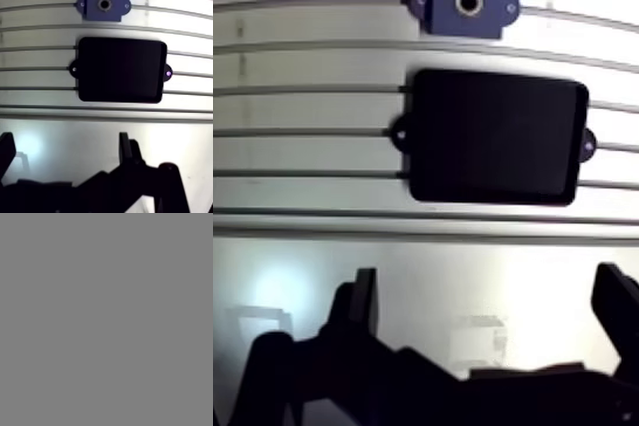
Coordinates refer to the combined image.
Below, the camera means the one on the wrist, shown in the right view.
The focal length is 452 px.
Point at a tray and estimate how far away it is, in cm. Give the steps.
Pixel: (499, 133)
Edge pixels: (489, 203), (493, 73)
Apparent size = sqrt((493 - 489)**2 + (203 - 73)**2) = 130 px
Physical size ~ 15.0 cm
Distance from the camera = focal length * physical size / apparent size = 452 * 15.0 / 130 = 52.2 cm
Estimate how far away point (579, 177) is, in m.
0.525
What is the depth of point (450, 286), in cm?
57.4
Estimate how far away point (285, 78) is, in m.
0.474
